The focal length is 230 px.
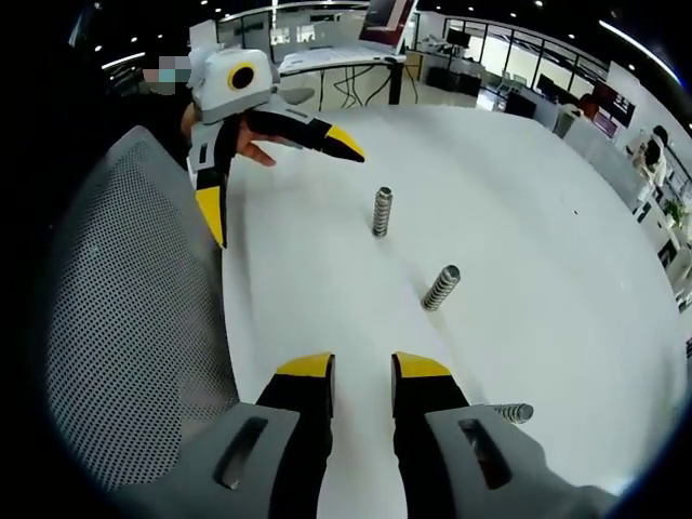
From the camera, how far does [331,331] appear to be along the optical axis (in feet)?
0.605

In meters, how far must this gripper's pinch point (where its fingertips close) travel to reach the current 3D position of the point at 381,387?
0.054

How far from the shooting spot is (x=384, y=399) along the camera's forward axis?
150 millimetres

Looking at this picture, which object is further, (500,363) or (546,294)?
(546,294)

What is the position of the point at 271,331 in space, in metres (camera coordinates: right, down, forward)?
(-0.072, 0.066, 0.183)

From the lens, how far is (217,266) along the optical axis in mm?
246

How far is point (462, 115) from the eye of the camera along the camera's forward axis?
0.530 metres

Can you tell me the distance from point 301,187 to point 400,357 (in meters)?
0.261

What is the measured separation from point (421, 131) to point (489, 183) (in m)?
0.196

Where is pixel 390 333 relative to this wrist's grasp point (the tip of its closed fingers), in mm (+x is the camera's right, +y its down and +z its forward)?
(27, 4, 58)

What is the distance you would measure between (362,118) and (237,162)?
0.293 metres

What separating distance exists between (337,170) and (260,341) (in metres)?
0.255

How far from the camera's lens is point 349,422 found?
0.458 ft

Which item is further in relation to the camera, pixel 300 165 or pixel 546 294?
pixel 300 165

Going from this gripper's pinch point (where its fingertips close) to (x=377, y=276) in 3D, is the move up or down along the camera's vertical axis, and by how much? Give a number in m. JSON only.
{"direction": "up", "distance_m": 0.042}

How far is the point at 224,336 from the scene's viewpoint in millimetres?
207

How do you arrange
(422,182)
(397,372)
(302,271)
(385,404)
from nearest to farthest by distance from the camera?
(397,372) → (385,404) → (302,271) → (422,182)

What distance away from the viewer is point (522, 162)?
38.5cm

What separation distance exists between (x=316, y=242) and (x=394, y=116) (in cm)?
41.9

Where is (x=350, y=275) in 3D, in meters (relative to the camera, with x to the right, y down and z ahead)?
(-0.003, 0.019, 0.217)

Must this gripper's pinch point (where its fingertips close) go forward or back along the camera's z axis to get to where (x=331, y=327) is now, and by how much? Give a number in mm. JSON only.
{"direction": "forward", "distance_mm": 61}

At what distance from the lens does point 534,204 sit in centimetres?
29.6

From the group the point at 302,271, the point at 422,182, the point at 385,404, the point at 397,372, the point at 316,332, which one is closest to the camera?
the point at 397,372

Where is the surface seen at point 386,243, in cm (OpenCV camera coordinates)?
(3.4, -1.3, 24.0)

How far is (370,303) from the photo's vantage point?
0.200m

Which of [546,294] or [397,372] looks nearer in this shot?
[397,372]

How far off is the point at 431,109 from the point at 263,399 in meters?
0.705
